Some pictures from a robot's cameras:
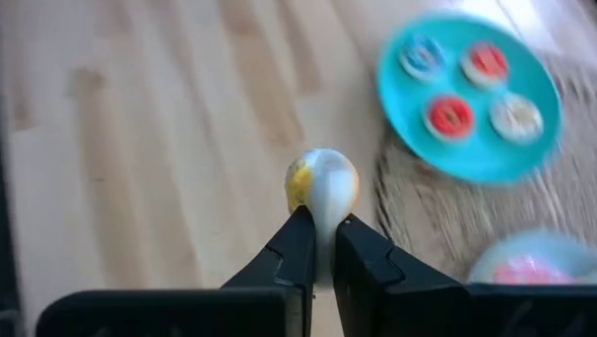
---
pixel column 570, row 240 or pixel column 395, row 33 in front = Pixel column 570, row 240
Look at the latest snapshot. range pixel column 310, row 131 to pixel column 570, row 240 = 26.3cm
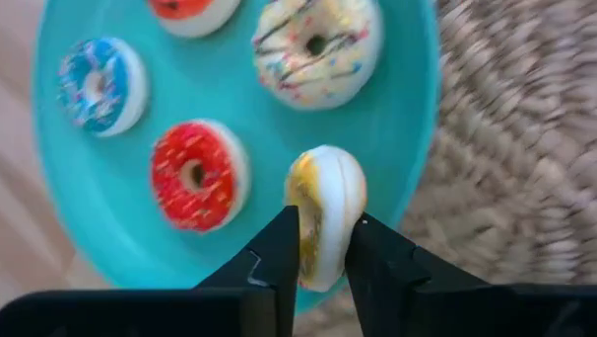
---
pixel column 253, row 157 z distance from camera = 15.1cm
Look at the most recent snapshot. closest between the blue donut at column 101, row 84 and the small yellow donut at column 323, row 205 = The small yellow donut
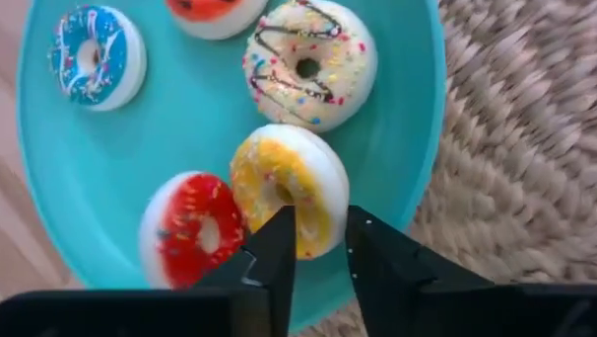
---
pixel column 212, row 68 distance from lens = 14.8cm
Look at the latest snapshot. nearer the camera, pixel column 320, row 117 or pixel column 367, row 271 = Pixel column 367, row 271
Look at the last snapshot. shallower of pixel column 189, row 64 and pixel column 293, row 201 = Pixel column 293, row 201
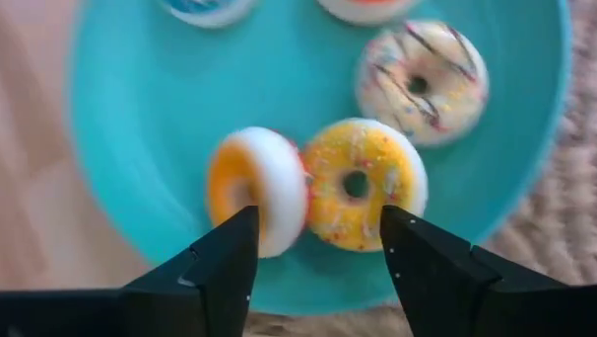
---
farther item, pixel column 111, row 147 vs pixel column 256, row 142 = Pixel column 111, row 147
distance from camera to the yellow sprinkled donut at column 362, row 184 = 12.3cm
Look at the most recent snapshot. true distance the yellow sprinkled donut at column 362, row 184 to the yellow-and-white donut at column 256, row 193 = 4.0cm
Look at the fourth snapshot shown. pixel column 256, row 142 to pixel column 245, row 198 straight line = 2.3cm
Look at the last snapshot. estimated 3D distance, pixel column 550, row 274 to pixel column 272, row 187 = 11.7cm
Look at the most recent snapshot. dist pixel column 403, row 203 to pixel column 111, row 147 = 12.6cm
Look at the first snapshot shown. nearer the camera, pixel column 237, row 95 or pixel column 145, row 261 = Pixel column 145, row 261
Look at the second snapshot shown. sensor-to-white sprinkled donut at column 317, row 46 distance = 11.8cm
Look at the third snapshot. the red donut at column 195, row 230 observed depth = 12.1cm
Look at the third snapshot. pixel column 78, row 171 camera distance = 16.6cm
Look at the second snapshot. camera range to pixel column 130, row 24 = 16.7cm
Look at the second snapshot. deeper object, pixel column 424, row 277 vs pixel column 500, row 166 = Pixel column 500, row 166
